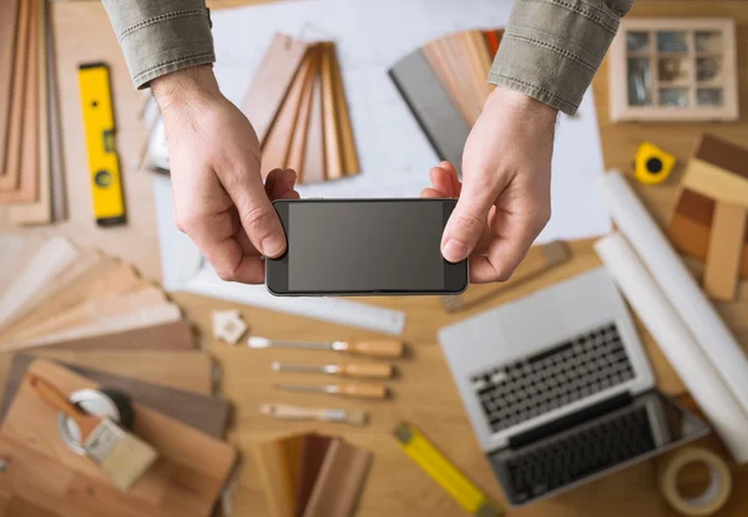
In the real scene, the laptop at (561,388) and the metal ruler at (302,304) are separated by 0.49 metres, point to point.
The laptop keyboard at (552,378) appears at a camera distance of 1.68 metres.
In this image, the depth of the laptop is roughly 1.67 metres.
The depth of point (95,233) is 1.77 metres.
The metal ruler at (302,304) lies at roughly 1.72 metres from the camera.
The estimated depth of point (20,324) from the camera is 1.74 metres.
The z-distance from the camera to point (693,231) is 1.69 metres.
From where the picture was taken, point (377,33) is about 1.74 metres away.
